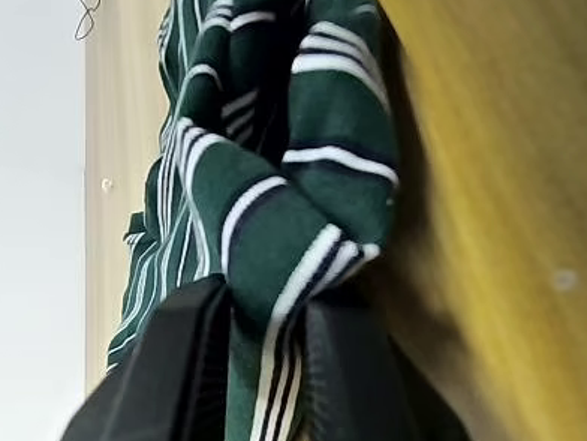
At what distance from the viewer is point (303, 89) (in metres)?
0.094

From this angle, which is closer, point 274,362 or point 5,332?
point 274,362

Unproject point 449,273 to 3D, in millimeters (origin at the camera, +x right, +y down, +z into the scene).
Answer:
(30, 10, 89)

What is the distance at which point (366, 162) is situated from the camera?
0.084 m

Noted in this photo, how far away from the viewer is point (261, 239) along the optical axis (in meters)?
0.085

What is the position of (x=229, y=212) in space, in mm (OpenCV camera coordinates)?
(-13, -2, 90)

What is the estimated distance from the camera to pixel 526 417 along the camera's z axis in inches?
2.99

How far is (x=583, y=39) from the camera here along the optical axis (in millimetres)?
75

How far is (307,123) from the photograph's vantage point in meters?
0.090

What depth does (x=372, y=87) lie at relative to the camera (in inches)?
3.52

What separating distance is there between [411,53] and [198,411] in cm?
8.6

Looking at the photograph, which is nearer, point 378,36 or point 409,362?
point 409,362

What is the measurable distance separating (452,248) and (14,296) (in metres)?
0.654

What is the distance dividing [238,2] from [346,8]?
0.028 meters

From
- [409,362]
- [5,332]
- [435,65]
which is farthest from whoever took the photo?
[5,332]

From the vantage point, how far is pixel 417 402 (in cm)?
6.2

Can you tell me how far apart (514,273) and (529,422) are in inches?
0.94

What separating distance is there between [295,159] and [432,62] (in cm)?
3.6

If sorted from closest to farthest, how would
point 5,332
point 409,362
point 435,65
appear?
1. point 409,362
2. point 435,65
3. point 5,332

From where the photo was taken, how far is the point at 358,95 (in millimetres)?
88

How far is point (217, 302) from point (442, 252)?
0.045 m

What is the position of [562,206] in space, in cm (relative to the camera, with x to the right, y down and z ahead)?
(4.1, -0.2, 7.5)
